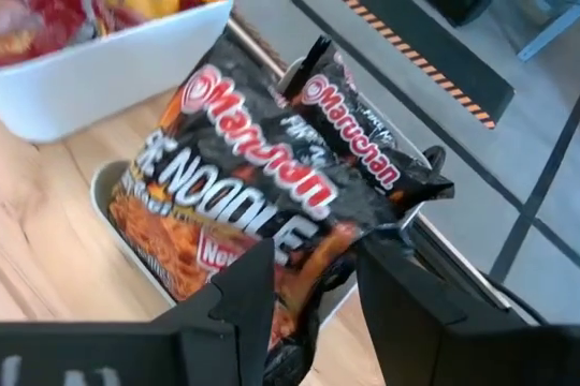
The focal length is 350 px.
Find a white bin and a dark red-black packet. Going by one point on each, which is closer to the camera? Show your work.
White bin: pixel (49, 94), depth ≈ 21.6 cm
Dark red-black packet: pixel (321, 94), depth ≈ 24.7 cm
Compare the depths: 21.6 < 24.7
Closer to the camera: white bin
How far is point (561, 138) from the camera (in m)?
2.08
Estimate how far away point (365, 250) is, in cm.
9.6
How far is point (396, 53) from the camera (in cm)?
189.9
